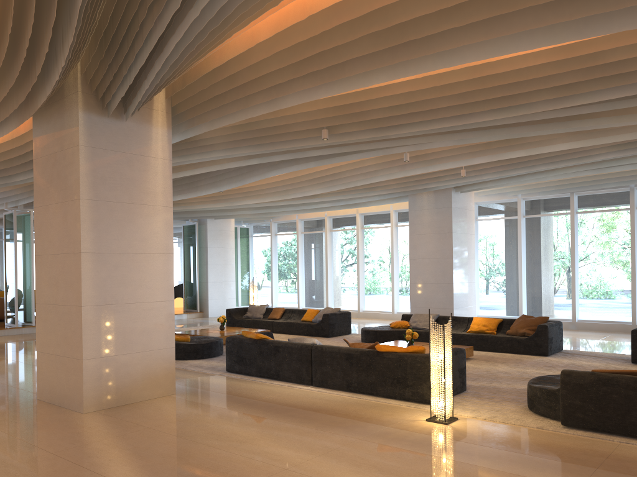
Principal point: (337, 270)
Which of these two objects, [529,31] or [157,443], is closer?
[529,31]

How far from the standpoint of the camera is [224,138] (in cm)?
867

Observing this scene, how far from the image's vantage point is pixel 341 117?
7.70m

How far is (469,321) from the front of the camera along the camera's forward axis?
11541mm

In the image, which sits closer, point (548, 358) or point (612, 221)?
point (548, 358)

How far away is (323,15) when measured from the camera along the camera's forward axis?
200 inches

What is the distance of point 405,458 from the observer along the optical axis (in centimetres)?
474

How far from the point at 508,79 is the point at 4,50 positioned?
530 centimetres

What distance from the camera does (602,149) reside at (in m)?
9.56

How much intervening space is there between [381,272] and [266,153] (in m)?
9.34

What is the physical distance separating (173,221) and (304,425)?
16062 mm

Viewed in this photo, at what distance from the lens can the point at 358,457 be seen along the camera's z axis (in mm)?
4776

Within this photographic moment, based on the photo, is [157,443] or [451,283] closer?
[157,443]

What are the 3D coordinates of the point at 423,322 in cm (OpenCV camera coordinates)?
(184, 112, 1182)

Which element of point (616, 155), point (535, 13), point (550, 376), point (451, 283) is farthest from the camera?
point (451, 283)

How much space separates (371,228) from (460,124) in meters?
11.2

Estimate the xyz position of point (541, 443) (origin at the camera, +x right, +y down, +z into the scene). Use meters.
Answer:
(1.88, 1.59, 5.08)

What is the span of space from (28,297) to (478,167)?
1259 centimetres

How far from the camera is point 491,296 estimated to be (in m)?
15.7

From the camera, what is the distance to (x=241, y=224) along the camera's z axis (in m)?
22.1

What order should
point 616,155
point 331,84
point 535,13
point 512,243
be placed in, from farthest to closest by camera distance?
1. point 512,243
2. point 616,155
3. point 331,84
4. point 535,13

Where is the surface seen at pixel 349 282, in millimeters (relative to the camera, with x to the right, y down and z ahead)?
(402, 434, 18960)

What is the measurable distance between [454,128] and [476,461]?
4.55 metres
